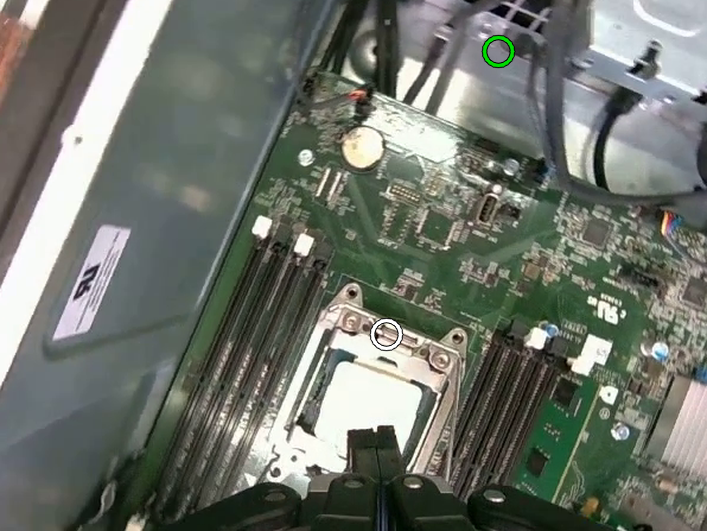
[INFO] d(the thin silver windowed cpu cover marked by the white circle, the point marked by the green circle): 15.9 cm
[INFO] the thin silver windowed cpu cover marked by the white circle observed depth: 22.3 cm
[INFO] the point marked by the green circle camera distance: 24.7 cm
